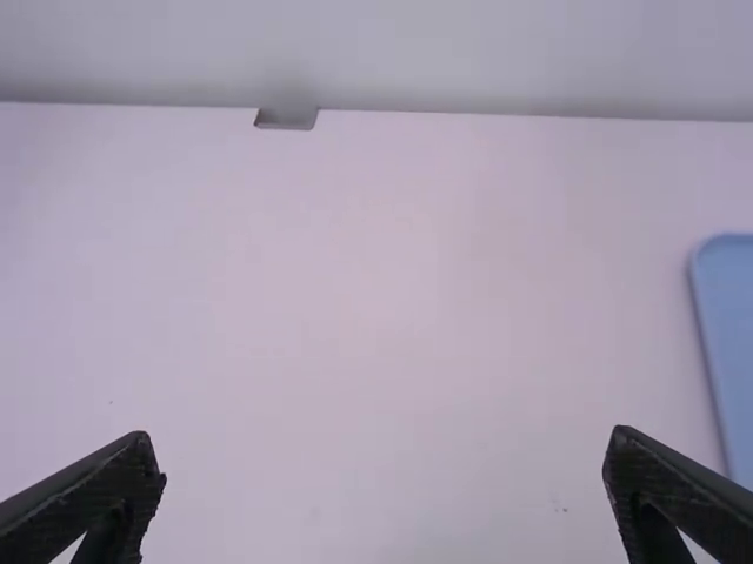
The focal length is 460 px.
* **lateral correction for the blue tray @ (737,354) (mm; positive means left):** -239
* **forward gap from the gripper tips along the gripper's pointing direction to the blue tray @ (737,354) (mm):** 187
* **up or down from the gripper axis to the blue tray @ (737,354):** down
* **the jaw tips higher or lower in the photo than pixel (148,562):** higher
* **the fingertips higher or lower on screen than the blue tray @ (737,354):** lower
